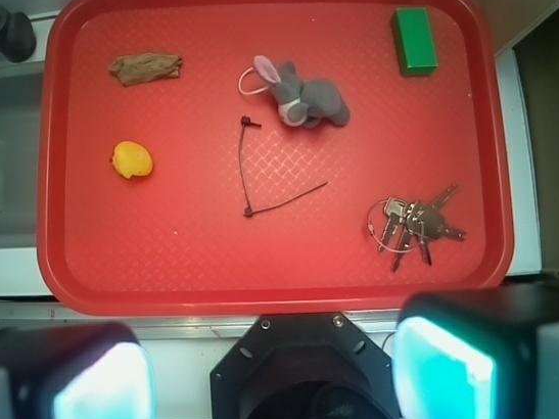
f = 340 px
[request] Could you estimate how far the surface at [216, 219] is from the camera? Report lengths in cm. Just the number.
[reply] 29.9
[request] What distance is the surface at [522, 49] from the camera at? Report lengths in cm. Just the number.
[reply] 32.8
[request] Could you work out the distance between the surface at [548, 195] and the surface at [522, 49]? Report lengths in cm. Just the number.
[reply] 15.1
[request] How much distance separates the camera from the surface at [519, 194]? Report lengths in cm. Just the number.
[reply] 33.0
